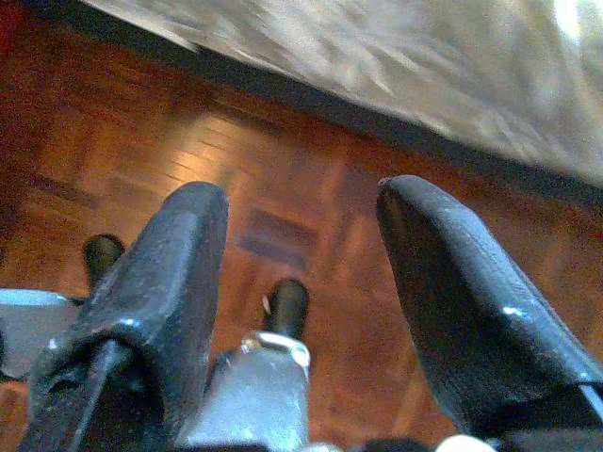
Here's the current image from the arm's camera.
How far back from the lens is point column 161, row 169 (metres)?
~0.665 metres.
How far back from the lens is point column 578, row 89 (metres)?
~0.338 metres.
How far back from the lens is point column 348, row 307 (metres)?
~0.680 metres.
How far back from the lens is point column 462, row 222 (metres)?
~0.068 metres.
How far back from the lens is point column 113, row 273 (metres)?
~0.061 metres.
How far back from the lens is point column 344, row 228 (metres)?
~0.678 metres.
